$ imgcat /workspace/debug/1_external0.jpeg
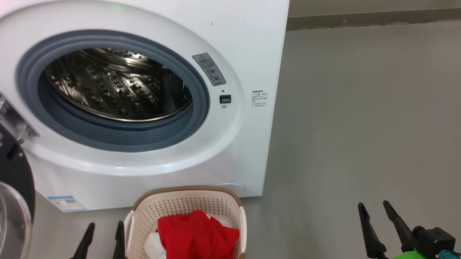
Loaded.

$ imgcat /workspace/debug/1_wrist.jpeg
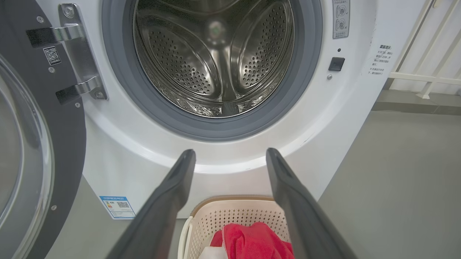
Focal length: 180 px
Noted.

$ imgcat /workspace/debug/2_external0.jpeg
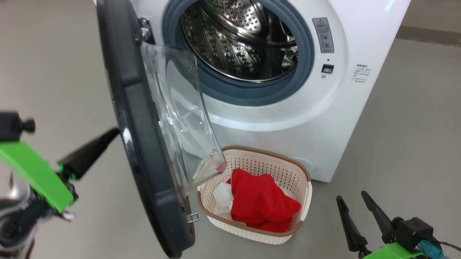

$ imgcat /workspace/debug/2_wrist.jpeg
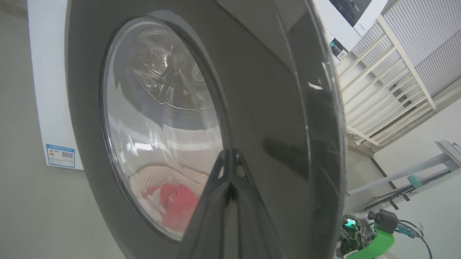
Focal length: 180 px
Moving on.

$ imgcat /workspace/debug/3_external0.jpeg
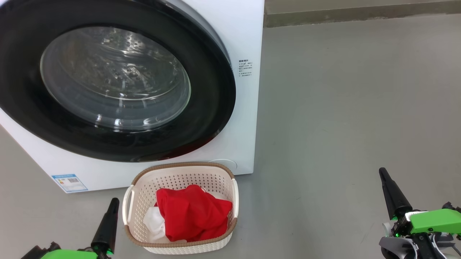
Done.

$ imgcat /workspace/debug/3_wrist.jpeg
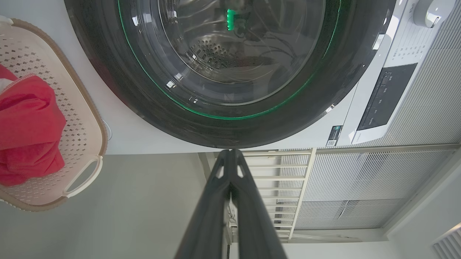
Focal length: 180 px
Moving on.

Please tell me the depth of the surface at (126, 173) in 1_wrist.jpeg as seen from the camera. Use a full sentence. The distance between the lens and the surface at (126, 173) in 1_wrist.jpeg is 39.4 centimetres.
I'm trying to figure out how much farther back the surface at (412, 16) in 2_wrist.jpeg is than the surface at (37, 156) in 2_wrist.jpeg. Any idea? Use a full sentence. Compared with the surface at (37, 156) in 2_wrist.jpeg, the surface at (412, 16) in 2_wrist.jpeg is farther from the lens by 71.7 centimetres.
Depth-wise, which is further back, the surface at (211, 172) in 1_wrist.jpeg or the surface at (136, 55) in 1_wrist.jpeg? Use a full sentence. Between the surface at (136, 55) in 1_wrist.jpeg and the surface at (211, 172) in 1_wrist.jpeg, the one that lies farther from the camera is the surface at (211, 172) in 1_wrist.jpeg.
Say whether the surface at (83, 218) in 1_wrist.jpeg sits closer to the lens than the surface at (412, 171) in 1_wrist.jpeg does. Yes
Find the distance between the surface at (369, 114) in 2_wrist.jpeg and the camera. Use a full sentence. The surface at (369, 114) in 2_wrist.jpeg is at a depth of 193.1 centimetres.
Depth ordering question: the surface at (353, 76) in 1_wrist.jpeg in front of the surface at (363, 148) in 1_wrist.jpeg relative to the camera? Yes
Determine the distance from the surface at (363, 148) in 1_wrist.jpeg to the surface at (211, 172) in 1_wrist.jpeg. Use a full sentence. Between the surface at (363, 148) in 1_wrist.jpeg and the surface at (211, 172) in 1_wrist.jpeg, the distance is 94.7 centimetres.
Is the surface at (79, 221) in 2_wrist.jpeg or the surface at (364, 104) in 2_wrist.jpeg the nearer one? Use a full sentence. The nearer to the camera, of the surface at (79, 221) in 2_wrist.jpeg and the surface at (364, 104) in 2_wrist.jpeg, is the surface at (79, 221) in 2_wrist.jpeg.
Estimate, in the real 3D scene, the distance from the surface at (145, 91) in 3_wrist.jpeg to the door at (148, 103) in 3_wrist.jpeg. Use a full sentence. The distance from the surface at (145, 91) in 3_wrist.jpeg to the door at (148, 103) in 3_wrist.jpeg is 2.6 centimetres.
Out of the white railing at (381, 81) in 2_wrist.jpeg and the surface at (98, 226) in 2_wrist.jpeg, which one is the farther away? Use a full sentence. Depth comparison of the white railing at (381, 81) in 2_wrist.jpeg and the surface at (98, 226) in 2_wrist.jpeg: the farther is the white railing at (381, 81) in 2_wrist.jpeg.
